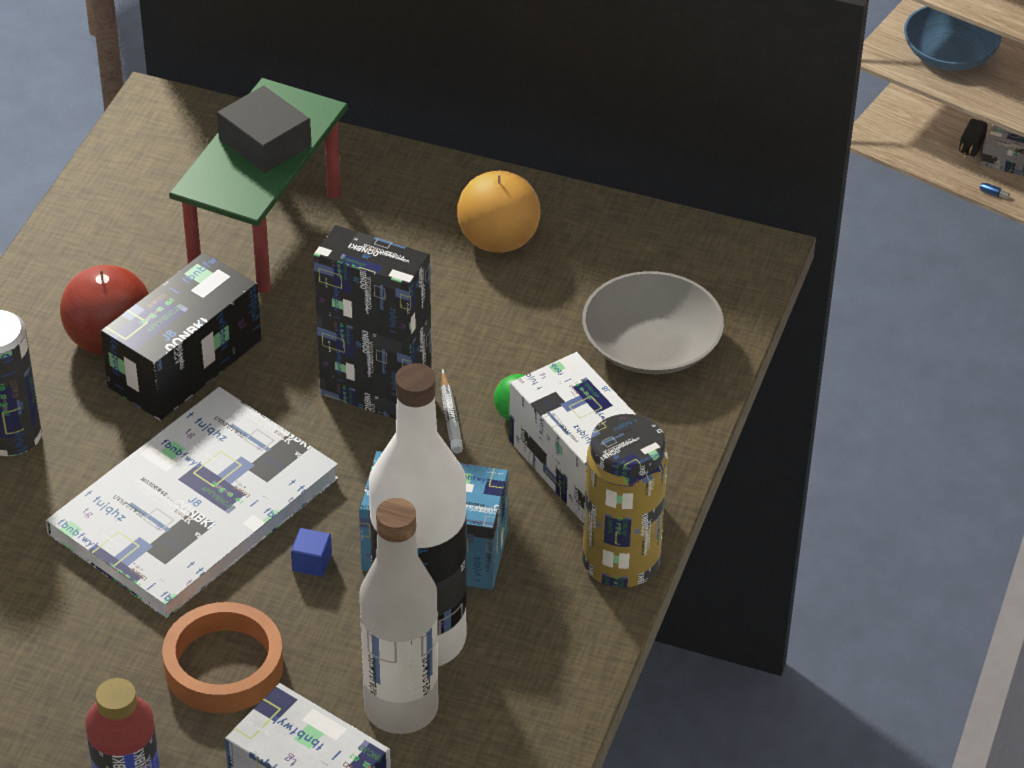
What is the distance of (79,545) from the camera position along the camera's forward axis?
2.408 m

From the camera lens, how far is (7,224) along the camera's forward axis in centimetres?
376.5

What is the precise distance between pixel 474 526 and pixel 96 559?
0.325 meters

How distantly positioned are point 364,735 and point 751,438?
0.893 meters

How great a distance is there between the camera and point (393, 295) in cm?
242.3

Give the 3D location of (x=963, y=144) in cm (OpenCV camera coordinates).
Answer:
(60.8, -32.3, 385.3)

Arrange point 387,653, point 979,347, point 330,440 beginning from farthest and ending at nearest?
point 979,347 > point 330,440 > point 387,653

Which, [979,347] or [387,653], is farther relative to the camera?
[979,347]

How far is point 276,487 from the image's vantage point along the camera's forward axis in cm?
244.9

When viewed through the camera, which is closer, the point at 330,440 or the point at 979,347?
the point at 330,440

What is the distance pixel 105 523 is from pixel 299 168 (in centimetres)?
40.2

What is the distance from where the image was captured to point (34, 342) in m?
2.596

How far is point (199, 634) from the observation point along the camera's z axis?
2.354 m

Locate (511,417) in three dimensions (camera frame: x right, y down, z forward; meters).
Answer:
(0.000, 0.029, 2.490)

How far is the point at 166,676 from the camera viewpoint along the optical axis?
2.316 m

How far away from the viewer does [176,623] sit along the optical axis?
2.335 m

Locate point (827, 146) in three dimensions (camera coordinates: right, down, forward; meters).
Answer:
(0.297, -0.223, 2.691)

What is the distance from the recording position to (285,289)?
2649 millimetres

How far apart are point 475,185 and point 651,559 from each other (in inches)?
17.86

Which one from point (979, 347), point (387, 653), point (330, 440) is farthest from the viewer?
point (979, 347)

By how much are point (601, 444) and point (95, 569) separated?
1.469 feet

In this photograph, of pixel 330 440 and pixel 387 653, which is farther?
pixel 330 440

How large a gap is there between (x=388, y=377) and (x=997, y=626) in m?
0.750
